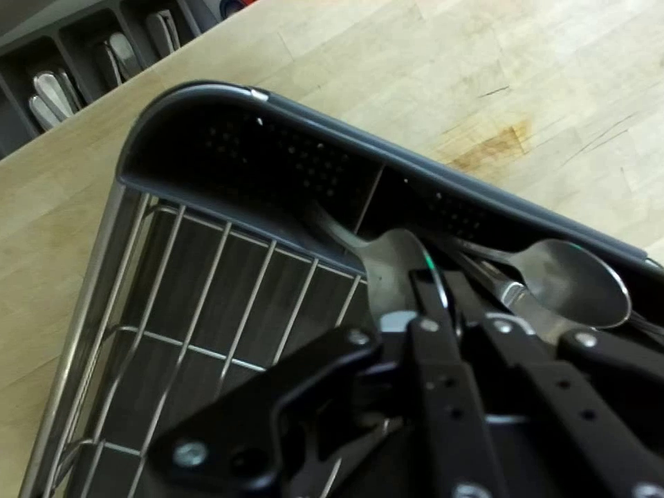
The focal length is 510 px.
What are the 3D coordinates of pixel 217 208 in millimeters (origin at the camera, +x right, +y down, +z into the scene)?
(-49, -18, 221)

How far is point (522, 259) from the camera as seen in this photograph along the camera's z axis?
9.27 inches

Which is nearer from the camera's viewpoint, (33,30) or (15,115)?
(33,30)

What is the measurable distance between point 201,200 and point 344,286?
0.474 feet

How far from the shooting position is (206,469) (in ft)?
0.269

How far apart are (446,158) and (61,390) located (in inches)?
11.26

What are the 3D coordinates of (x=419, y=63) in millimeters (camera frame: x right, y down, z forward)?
(61, -130, 354)

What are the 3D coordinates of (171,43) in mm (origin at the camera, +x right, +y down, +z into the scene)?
(-158, -203, 507)

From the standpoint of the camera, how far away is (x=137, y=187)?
21.3 cm

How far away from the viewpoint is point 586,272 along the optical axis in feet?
0.702

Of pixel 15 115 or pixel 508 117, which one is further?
pixel 15 115

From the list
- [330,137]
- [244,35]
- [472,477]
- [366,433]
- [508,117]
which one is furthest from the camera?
[508,117]

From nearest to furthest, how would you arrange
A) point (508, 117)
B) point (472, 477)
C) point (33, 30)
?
1. point (472, 477)
2. point (508, 117)
3. point (33, 30)

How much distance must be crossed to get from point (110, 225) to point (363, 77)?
0.198m

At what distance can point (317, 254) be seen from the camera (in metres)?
0.225

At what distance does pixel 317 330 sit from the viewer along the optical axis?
13.77 inches

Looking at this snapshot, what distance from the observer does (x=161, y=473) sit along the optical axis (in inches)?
3.14

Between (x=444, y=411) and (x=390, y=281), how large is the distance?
8.9 centimetres

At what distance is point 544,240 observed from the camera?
0.227 m

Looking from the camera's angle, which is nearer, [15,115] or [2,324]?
[2,324]

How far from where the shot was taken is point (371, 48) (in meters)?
0.350

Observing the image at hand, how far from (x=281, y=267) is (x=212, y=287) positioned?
4.8 cm

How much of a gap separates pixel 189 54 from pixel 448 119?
185 millimetres
